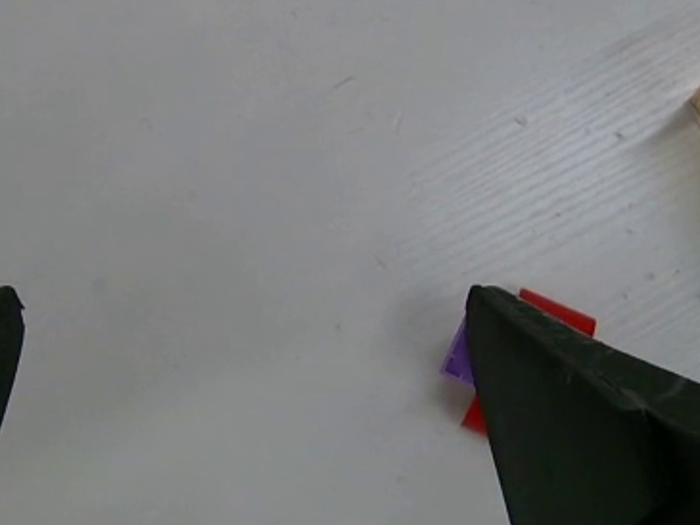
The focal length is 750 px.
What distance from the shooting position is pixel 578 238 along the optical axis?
0.326 m

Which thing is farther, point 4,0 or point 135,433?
point 4,0

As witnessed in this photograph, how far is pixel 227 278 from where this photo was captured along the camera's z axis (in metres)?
0.340

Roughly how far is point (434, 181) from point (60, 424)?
0.203 metres

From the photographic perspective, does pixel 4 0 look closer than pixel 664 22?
No

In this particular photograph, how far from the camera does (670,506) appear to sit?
0.081 metres

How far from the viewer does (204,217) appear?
345 mm

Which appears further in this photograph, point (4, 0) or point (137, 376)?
point (4, 0)

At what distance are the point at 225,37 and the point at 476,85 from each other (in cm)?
12.2

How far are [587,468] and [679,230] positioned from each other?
0.249 metres

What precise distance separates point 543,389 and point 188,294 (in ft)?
0.814

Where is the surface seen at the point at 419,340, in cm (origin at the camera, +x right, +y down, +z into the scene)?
(2.9, 3.3, 32.7)

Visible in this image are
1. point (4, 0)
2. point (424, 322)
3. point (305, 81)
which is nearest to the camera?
point (424, 322)

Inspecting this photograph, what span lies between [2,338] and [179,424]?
0.204 m

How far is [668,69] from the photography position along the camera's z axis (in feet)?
1.093

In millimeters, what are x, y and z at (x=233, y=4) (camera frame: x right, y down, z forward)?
(-58, -127, 360)

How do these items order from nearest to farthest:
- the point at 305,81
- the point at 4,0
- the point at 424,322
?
the point at 424,322, the point at 305,81, the point at 4,0

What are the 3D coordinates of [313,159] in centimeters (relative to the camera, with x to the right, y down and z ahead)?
(-1.7, -4.7, 34.3)

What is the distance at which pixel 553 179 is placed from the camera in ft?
1.087

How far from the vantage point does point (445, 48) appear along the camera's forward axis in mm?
345

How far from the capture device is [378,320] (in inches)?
12.98

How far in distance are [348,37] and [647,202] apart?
150 mm

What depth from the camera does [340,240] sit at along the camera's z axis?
33.7 cm
